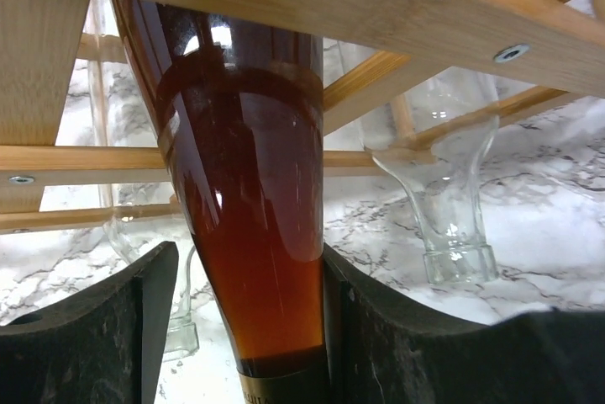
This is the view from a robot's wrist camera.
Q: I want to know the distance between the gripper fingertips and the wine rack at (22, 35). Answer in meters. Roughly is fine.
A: 0.10
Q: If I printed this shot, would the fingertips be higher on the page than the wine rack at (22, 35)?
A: no
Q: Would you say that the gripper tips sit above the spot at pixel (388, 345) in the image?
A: yes
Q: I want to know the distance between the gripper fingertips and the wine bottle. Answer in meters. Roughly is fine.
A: 0.08
